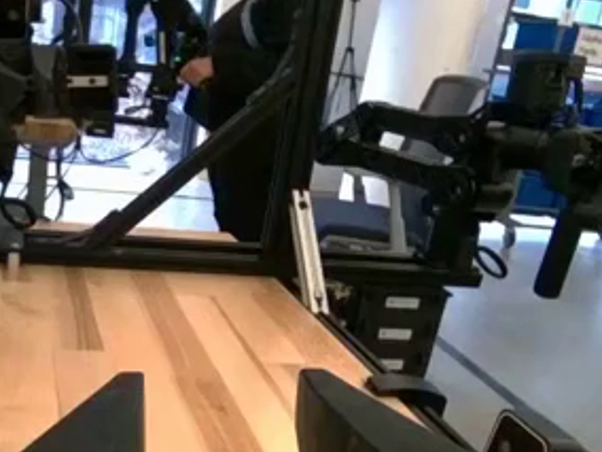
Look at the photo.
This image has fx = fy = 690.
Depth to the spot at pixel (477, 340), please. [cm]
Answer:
323.5
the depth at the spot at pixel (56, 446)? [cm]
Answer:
7.2
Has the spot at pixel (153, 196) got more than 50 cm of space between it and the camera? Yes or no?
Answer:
yes
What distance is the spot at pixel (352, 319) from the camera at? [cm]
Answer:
87.3
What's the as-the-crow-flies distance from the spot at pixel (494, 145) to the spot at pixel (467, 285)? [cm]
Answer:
17.8
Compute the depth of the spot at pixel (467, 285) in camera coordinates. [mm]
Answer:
931
